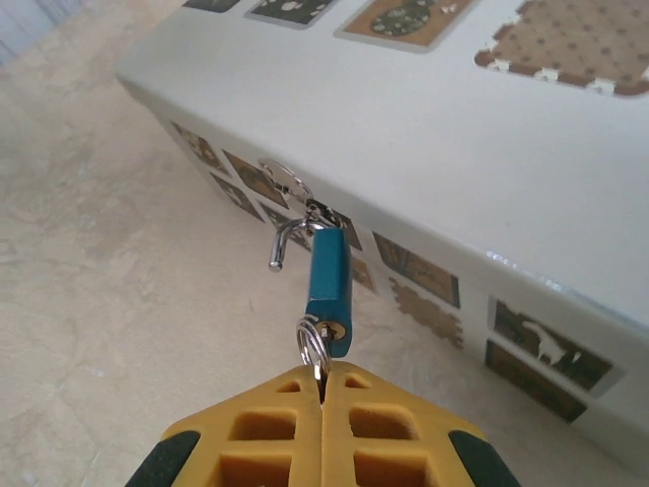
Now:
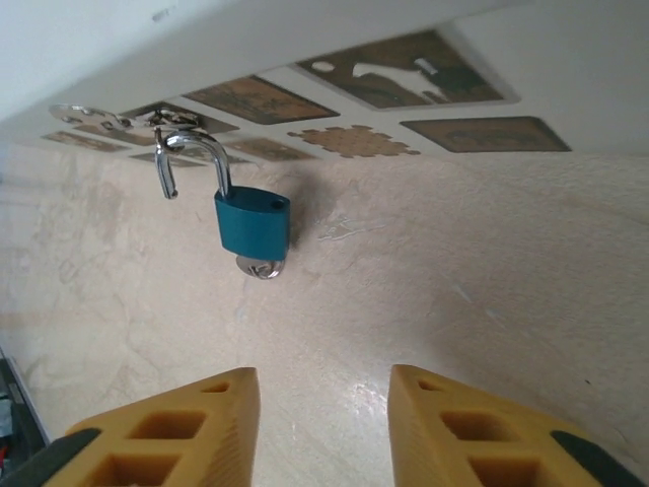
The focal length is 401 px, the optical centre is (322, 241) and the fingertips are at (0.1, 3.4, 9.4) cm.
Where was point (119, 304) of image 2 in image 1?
[70, 334]
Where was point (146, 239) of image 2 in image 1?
[159, 287]
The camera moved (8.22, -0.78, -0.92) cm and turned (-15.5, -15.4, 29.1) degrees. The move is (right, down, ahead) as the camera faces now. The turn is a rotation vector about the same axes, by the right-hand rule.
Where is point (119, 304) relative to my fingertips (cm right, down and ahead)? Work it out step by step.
Match in image 1: (70, 334)
Lens distortion: small
Without the rotation = (70, 334) rotated by (15.5, 15.4, -29.1) degrees = (245, 293)
Parallax in x = 245 - 119 = 126 px
Pixels from centre = 245 - 322 = -77 px
Depth = (focal length × move right - pixels from centre × move ahead) / parallax = (401 × 8.22 - (-77) × (-0.92)) / 126 = (3296.22 - 70.84) / 126 = 3225.38 / 126 = 25.6 cm
Right of the camera ≈ -13.1 cm
Down from the camera ≈ 4.1 cm
From the fingertips = (right, down, depth) - fingertips = (-13.1, 4.1, 25.6) - (0.1, 3.4, 9.4) = (-13.2, 0.7, 16.2) cm
Between the fingers? no
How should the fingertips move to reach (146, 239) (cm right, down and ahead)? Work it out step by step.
Match in image 1: (159, 287)
Lens distortion: small
Without the rotation = (159, 287) rotated by (15.5, 15.4, -29.1) degrees = (285, 225)
Parallax in x = 285 - 146 = 139 px
Pixels from centre = 285 - 322 = -37 px
Depth = (focal length × move right - pixels from centre × move ahead) / parallax = (401 × 8.22 - (-37) × (-0.92)) / 139 = (3296.22 - 34.04) / 139 = 3262.18 / 139 = 23.5 cm
Right of the camera = (x - centre x) × depth / focal length = (146 - 322) × 23.5 / 401 = -10.3 cm
Down from the camera = (y - centre y) × depth / focal length = (239 - 241) × 23.5 / 401 = -0.1 cm
From the fingertips = (right, down, depth) - fingertips = (-10.3, -0.1, 23.5) - (0.1, 3.4, 9.4) = (-10.4, -3.5, 14.1) cm
Between the fingers? no
